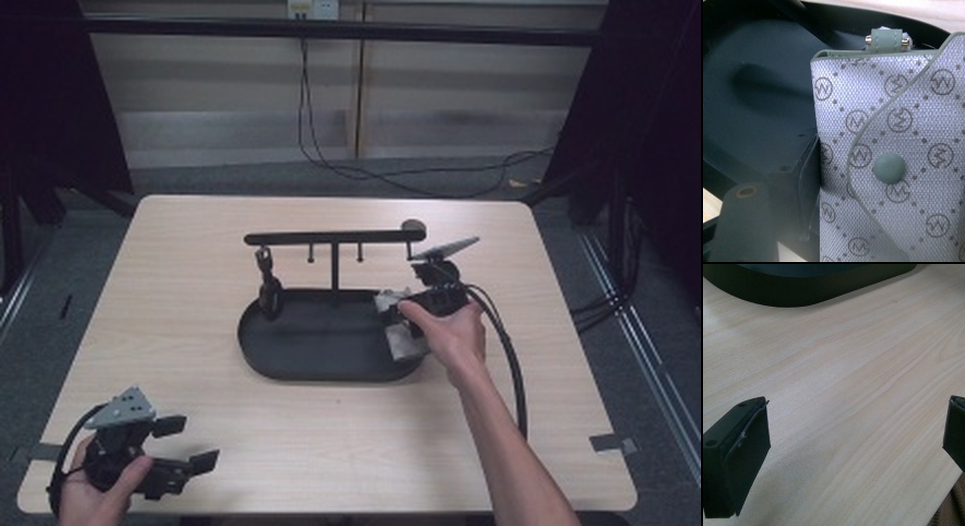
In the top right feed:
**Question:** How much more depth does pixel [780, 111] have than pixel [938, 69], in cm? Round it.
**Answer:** 13

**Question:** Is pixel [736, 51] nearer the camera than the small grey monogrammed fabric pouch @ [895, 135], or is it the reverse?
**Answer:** small grey monogrammed fabric pouch @ [895, 135]

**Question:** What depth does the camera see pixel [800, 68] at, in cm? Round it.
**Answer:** 20

